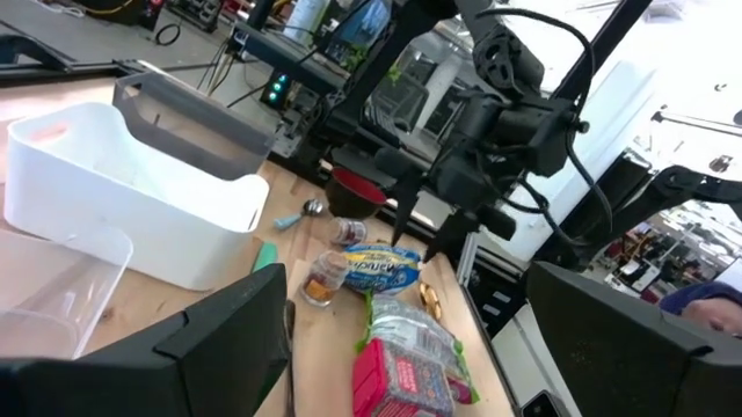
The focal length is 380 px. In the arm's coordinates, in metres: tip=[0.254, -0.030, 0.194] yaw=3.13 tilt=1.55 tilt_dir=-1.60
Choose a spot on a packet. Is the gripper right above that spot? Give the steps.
Packet: pixel (377, 269)
Going straight down, the gripper lands: below the image
Gap right in the image ≈ 0.089 m
Gap up in the image ≈ 0.327 m
Image right, in the arm's axes = (cos(yaw), sin(yaw)) = (cos(3.13), sin(3.13)) = (-1.000, 0.012)
Image up, in the arm's axes = (-sin(yaw), cos(yaw)) = (-0.012, -1.000)
Move = gap right × image right + gap up × image up = 0.089 × (-1.000, 0.012) + 0.327 × (-0.012, -1.000) = (-0.093, -0.326) m
Target = tip + move = (0.254, -0.030) + (-0.093, -0.326) = (0.161, -0.356) m
Length of the move = √((-0.093)² + (-0.326)²) = 0.339 m
Lined up (within 0.02 m)? 0.339 ≥ 0.02, so no
